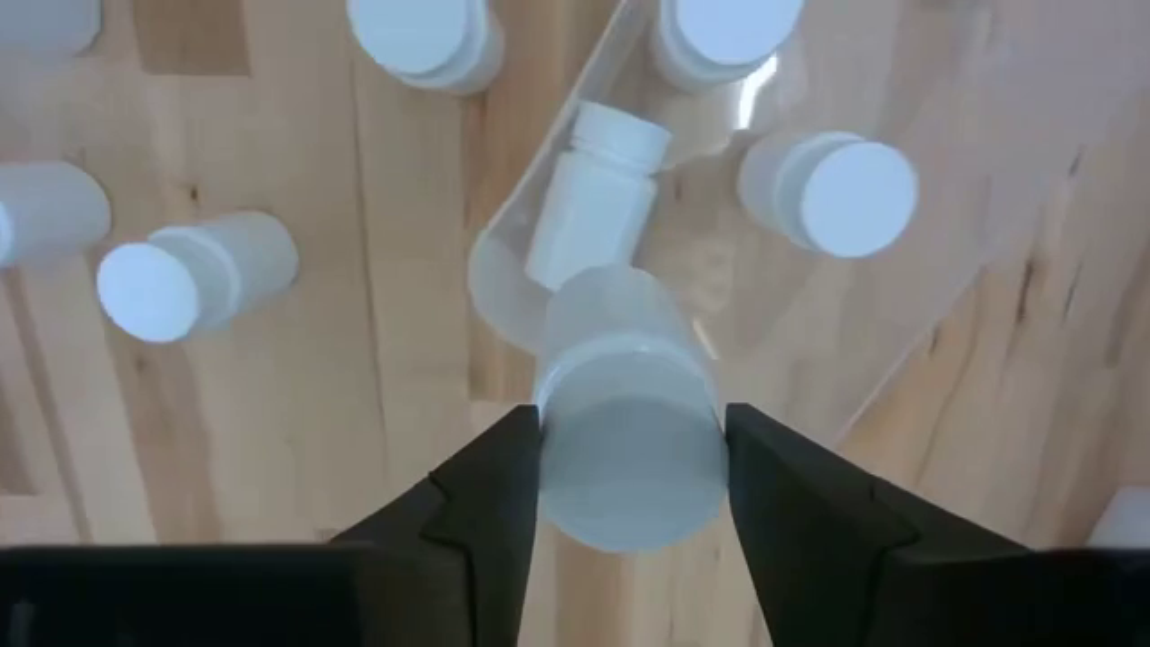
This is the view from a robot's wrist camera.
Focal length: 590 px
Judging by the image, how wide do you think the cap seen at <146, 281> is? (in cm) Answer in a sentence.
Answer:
The estimated width of the cap seen at <146, 281> is 3.5 cm.
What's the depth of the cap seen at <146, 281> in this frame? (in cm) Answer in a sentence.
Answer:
The cap seen at <146, 281> lies at roughly 19.8 cm from the camera.
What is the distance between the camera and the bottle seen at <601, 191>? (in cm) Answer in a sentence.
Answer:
The range from the camera to the bottle seen at <601, 191> is 21.1 cm.
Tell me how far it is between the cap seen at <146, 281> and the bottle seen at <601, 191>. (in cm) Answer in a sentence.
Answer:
A straight line from the cap seen at <146, 281> to the bottle seen at <601, 191> would be 16.1 cm long.
